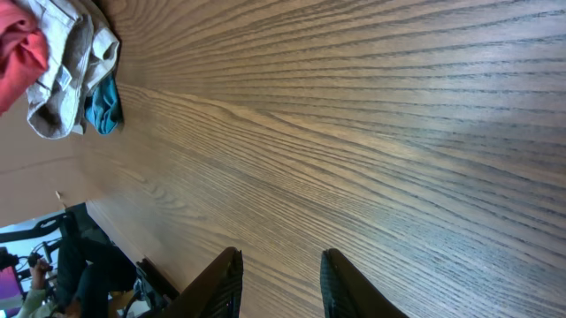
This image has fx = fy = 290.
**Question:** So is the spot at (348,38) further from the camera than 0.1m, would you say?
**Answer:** Yes.

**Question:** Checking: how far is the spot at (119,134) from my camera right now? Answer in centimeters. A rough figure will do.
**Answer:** That's 54cm.

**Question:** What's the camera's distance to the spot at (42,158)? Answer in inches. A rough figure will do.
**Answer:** Roughly 31in.

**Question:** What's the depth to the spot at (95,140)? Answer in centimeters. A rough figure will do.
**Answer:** The depth is 65cm.

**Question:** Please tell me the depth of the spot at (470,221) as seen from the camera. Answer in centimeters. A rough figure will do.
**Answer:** Maybe 18cm.

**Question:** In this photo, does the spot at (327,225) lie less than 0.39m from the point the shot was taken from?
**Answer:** Yes.

